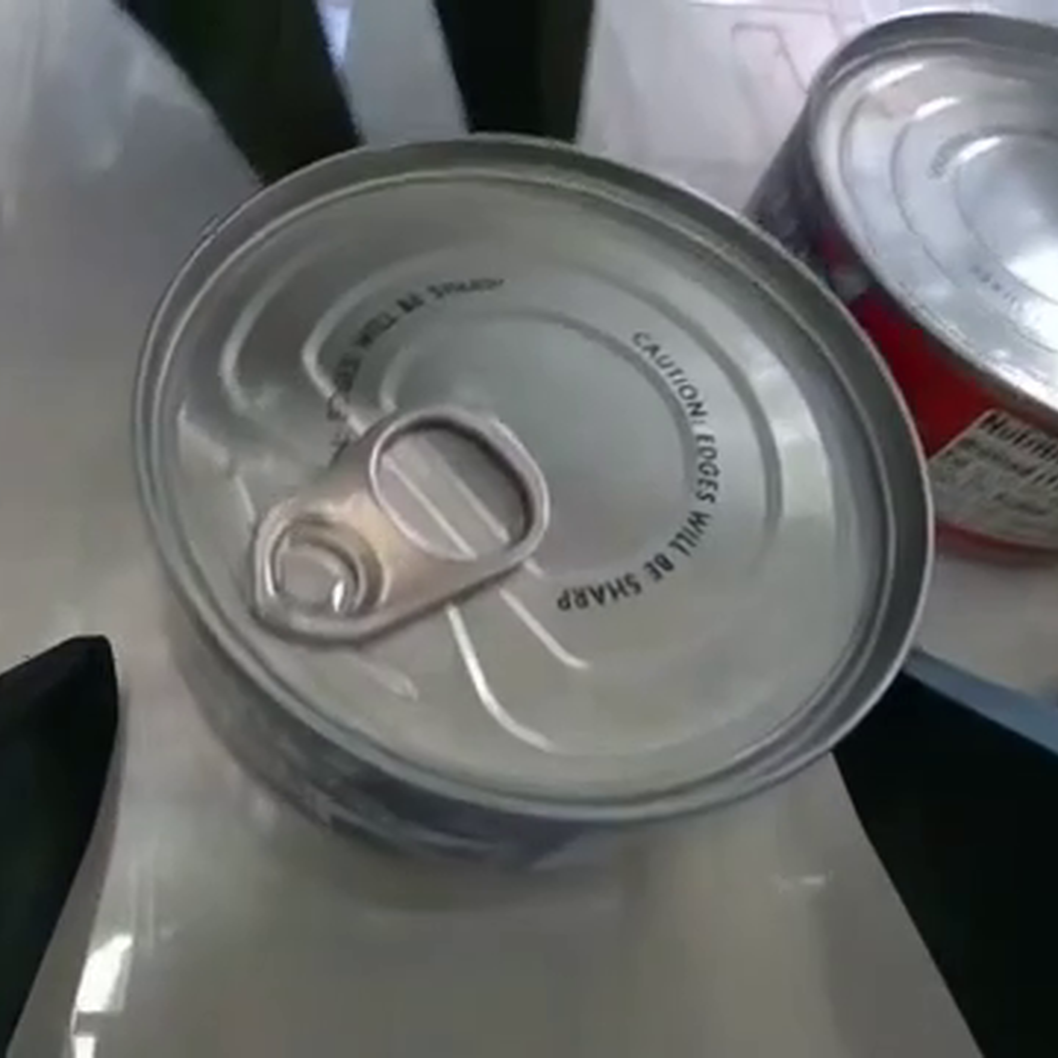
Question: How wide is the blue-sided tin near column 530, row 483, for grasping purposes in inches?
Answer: Best guess: 3.0 inches.

